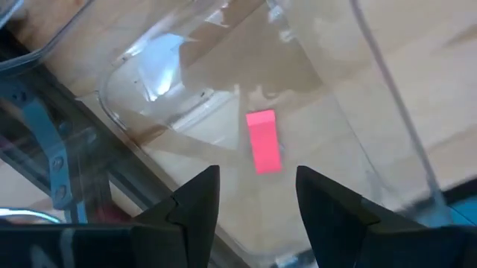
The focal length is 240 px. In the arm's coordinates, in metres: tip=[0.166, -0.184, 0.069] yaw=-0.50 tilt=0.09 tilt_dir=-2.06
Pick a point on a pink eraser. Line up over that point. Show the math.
Pink eraser: at (261, 119)
Going straight down, the gripper lands at: (253, 112)
Gap right in the image ≈ 0.006 m
Gap up in the image ≈ -0.006 m
Image right, in the arm's axes = (cos(yaw), sin(yaw)) = (cos(-0.50), sin(-0.50)) = (0.878, -0.479)
Image up, in the arm's axes = (-sin(yaw), cos(yaw)) = (0.479, 0.878)
Move = gap right · image right + gap up · image up = 0.006 · (0.878, -0.479) + (-0.006) · (0.479, 0.878) = (0.002, -0.008) m
Goal = tip + move = (0.166, -0.184) + (0.002, -0.008) = (0.168, -0.192) m
Distance to move = √(0.002² + (-0.008)²) = 0.008 m
Already lined up (within 0.02 m)? 0.008 < 0.02, so yes
